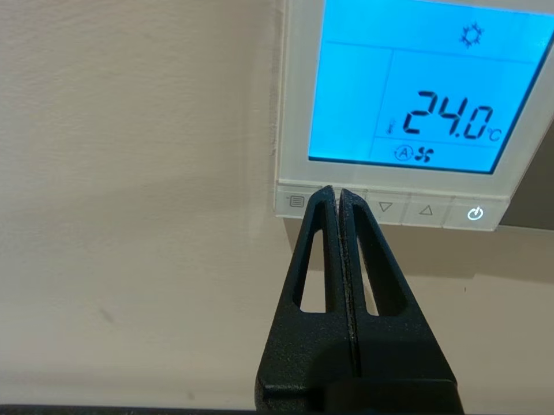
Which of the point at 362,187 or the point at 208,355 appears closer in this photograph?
the point at 362,187

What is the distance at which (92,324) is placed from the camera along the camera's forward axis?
206 millimetres

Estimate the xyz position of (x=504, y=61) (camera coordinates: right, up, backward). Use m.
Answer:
(0.065, 0.042, -0.102)

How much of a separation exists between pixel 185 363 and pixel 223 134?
15.5 centimetres

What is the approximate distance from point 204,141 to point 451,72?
85mm

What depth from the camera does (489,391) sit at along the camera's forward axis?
23.3 centimetres

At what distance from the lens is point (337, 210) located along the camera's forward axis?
0.123 m

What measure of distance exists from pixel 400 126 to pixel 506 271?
105 millimetres

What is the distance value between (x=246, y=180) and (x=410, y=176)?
6.1 centimetres

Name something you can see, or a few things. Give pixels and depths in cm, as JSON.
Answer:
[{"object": "buttons", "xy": [386, 206], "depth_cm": 13.2}]

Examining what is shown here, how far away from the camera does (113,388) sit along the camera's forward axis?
0.247 metres

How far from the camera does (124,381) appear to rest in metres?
0.241

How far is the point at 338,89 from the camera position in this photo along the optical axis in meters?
0.110

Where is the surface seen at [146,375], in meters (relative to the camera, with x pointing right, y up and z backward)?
(-0.080, -0.104, -0.236)

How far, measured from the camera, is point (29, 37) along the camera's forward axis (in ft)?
0.394

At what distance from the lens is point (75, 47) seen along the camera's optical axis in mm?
121

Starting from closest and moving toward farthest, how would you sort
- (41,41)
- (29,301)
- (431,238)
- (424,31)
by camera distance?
(424,31) < (41,41) < (431,238) < (29,301)

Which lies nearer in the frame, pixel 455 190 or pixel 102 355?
pixel 455 190
